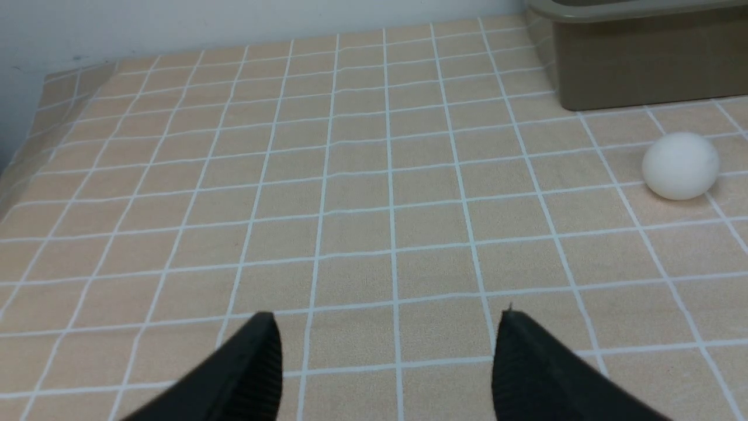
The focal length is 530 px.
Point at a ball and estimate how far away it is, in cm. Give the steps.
Pixel: (680, 165)
Endpoints: (681, 131), (681, 200)
Apparent size = 200 - 131 = 69 px
Actual size: about 4.0 cm
Distance from the camera = focal length * actual size / apparent size = 530 * 4.0 / 69 = 30.7 cm
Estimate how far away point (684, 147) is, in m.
0.302
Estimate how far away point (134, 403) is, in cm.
25.8
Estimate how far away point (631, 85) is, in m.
0.373
